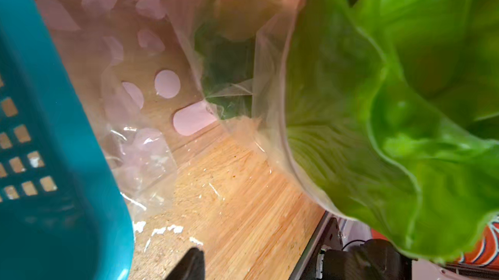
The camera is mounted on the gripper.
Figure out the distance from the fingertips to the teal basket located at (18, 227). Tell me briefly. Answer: Something like 12.4 cm.
